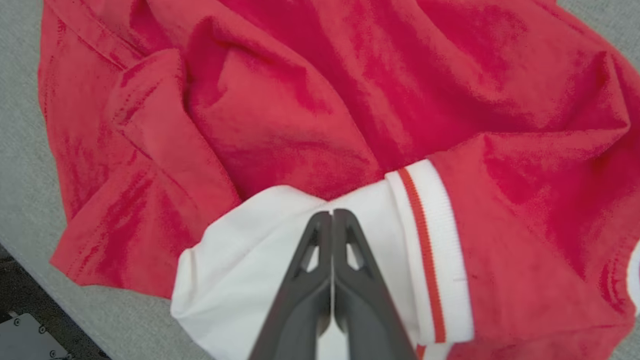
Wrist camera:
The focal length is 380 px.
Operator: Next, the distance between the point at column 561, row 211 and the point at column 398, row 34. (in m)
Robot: 0.097 m.
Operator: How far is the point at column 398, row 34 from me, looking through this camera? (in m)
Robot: 0.151 m.
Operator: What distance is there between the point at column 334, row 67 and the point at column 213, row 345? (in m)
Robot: 0.115 m.
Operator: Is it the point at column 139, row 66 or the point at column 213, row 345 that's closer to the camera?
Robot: The point at column 213, row 345.
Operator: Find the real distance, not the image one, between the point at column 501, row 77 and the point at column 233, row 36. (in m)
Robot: 0.106 m.
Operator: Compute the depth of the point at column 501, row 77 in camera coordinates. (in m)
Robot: 0.149 m.
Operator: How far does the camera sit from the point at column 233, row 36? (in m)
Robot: 0.150 m.
